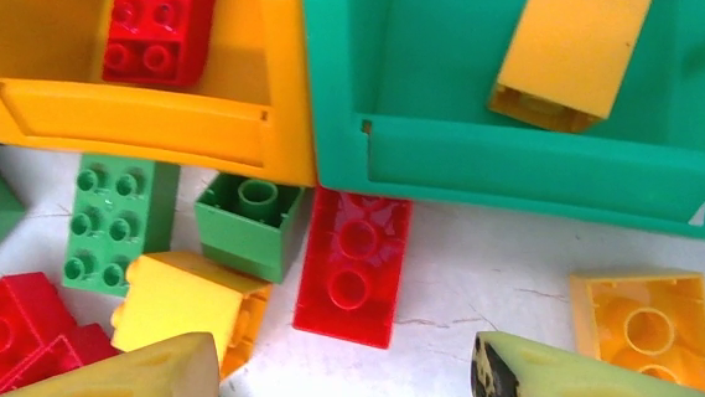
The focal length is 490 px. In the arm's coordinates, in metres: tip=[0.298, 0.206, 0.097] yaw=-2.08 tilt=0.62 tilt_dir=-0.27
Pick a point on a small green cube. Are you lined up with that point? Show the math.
Small green cube: at (250, 226)
Going straight down, the gripper lands at: (376, 313)
Error right in the image ≈ -0.038 m
Error up in the image ≈ 0.028 m
Image right, in the arm's axes = (cos(yaw), sin(yaw)) = (cos(-2.08), sin(-2.08)) = (-0.487, -0.873)
Image up, in the arm's axes = (-sin(yaw), cos(yaw)) = (0.873, -0.487)
Move = error right × image right + error up × image up = -0.038 × (-0.487, -0.873) + 0.028 × (0.873, -0.487) = (0.043, 0.020) m
New position = tip + move = (0.298, 0.206) + (0.043, 0.020) = (0.341, 0.226) m
Distance to move = √(0.043² + 0.020²) = 0.047 m
Lined up (within 0.02 m)? 0.047 ≥ 0.02, so no
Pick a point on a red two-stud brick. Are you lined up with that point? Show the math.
Red two-stud brick: at (353, 264)
Going straight down, the gripper lands at: (376, 313)
Error right in the image ≈ -0.007 m
Error up in the image ≈ 0.015 m
Image right, in the arm's axes = (cos(yaw), sin(yaw)) = (cos(-2.08), sin(-2.08)) = (-0.487, -0.873)
Image up, in the arm's axes = (-sin(yaw), cos(yaw)) = (0.873, -0.487)
Move = error right × image right + error up × image up = -0.007 × (-0.487, -0.873) + 0.015 × (0.873, -0.487) = (0.017, -0.001) m
New position = tip + move = (0.298, 0.206) + (0.017, -0.001) = (0.315, 0.205) m
Distance to move = √(0.017² + (-0.001)²) = 0.017 m
Lined up (within 0.02 m)? 0.017 < 0.02, so yes
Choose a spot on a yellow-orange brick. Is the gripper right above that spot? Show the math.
Yellow-orange brick: at (641, 324)
Going straight down, the gripper lands at: (376, 313)
Error right in the image ≈ 0.077 m
Error up in the image ≈ -0.003 m
Image right, in the arm's axes = (cos(yaw), sin(yaw)) = (cos(-2.08), sin(-2.08)) = (-0.487, -0.873)
Image up, in the arm's axes = (-sin(yaw), cos(yaw)) = (0.873, -0.487)
Move = error right × image right + error up × image up = 0.077 × (-0.487, -0.873) + (-0.003) × (0.873, -0.487) = (-0.040, -0.066) m
New position = tip + move = (0.298, 0.206) + (-0.040, -0.066) = (0.258, 0.140) m
Distance to move = √((-0.040)² + (-0.066)²) = 0.077 m
Lined up (within 0.02 m)? 0.077 ≥ 0.02, so no
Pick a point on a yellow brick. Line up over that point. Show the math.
Yellow brick: at (186, 304)
Going straight down, the gripper lands at: (376, 313)
Error right in the image ≈ -0.061 m
Error up in the image ≈ 0.004 m
Image right, in the arm's axes = (cos(yaw), sin(yaw)) = (cos(-2.08), sin(-2.08)) = (-0.487, -0.873)
Image up, in the arm's axes = (-sin(yaw), cos(yaw)) = (0.873, -0.487)
Move = error right × image right + error up × image up = -0.061 × (-0.487, -0.873) + 0.004 × (0.873, -0.487) = (0.033, 0.051) m
New position = tip + move = (0.298, 0.206) + (0.033, 0.051) = (0.331, 0.257) m
Distance to move = √(0.033² + 0.051²) = 0.061 m
Already lined up (within 0.02 m)? 0.061 ≥ 0.02, so no
